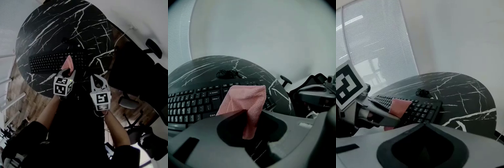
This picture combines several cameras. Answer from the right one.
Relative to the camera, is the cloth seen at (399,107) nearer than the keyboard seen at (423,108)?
Yep.
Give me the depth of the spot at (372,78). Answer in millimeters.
Approximately 1228mm.
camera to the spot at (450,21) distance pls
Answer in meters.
Approximately 0.628m.
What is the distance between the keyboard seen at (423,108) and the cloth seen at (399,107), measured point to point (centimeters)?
Approximately 7.5cm.
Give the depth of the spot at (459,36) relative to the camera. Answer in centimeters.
Approximately 61.6cm.
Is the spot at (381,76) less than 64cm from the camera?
Nope.
